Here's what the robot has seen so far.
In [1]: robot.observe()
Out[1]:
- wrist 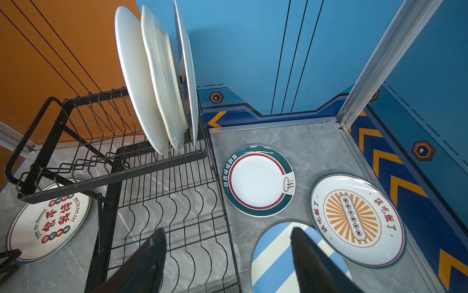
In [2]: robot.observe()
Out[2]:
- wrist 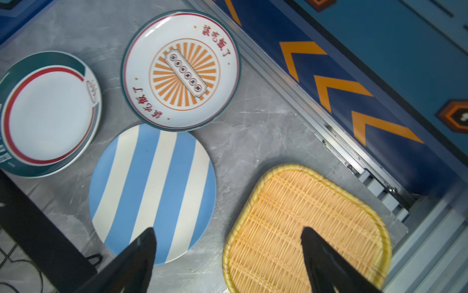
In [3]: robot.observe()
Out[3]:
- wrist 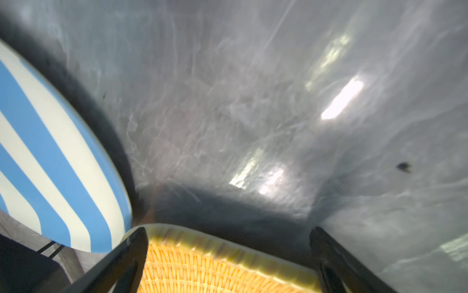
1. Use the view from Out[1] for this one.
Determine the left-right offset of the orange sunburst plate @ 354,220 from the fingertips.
Something like 30.6 cm right.
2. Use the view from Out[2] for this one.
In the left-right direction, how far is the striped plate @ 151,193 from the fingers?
My estimate is 11.9 cm left.
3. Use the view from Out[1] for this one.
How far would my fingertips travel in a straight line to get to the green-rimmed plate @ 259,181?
Around 38.8 cm, I'd say.
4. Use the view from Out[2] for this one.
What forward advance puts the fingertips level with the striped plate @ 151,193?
The striped plate @ 151,193: 13.9 cm.
